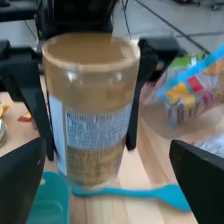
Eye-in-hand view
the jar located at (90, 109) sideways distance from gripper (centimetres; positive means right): -1.1
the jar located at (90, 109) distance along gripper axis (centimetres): 1.1
